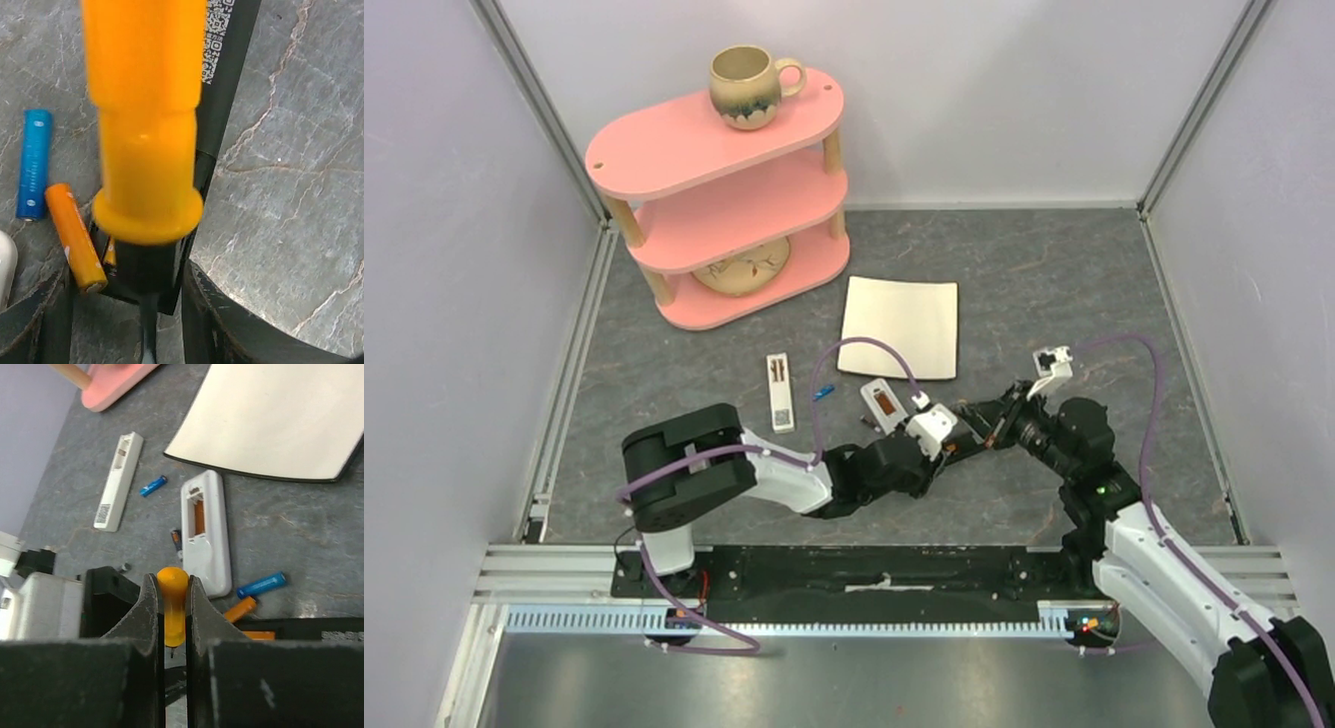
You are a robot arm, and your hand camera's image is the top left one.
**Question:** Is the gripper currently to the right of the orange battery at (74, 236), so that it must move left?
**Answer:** Yes

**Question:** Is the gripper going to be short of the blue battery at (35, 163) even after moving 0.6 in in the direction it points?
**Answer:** Yes

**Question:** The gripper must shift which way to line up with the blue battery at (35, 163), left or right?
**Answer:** Left

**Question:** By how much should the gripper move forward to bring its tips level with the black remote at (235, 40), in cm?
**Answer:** 6.8 cm

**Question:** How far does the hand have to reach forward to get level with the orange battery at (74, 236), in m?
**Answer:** 0.005 m

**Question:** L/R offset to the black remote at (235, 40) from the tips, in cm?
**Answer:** Right 4.1 cm

